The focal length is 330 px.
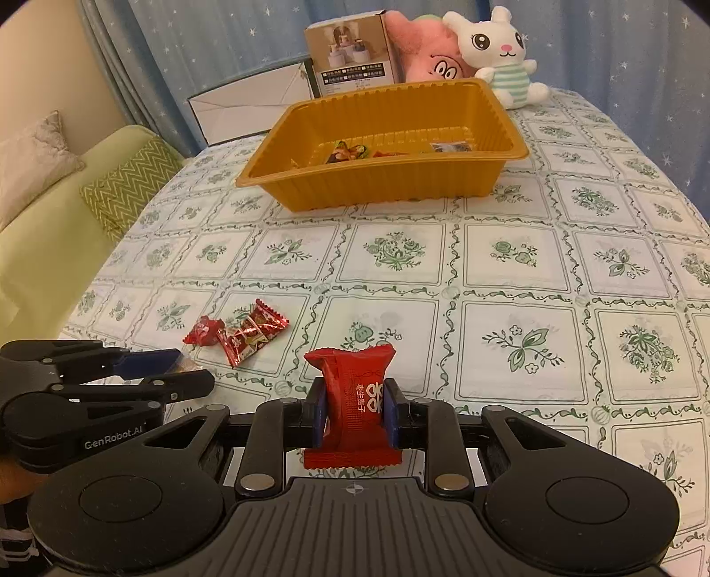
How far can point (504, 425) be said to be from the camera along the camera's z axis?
0.076m

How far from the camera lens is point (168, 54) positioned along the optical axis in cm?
85.1

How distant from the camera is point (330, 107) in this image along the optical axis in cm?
39.5

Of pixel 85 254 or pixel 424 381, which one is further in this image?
pixel 85 254

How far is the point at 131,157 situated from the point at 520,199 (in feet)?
4.463

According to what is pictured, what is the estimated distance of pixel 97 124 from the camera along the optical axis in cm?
104.7

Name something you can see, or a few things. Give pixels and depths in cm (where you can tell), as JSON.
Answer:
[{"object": "green sofa", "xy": [53, 213]}, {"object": "red snack packet", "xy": [357, 406], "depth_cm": 12.8}]

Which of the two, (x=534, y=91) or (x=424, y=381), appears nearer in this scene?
(x=424, y=381)

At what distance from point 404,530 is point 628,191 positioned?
396mm

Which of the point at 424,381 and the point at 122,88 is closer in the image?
the point at 424,381

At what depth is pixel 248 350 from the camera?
23.5cm

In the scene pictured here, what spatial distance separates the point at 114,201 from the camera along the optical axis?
3.108ft

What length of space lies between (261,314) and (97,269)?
1245 mm

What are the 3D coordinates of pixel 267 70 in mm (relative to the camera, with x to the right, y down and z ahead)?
(-152, -415, 461)

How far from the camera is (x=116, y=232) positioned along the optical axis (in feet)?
3.355

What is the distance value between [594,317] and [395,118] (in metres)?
0.349

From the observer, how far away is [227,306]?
279 millimetres

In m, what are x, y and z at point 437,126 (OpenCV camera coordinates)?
(0.111, -0.241, 0.387)
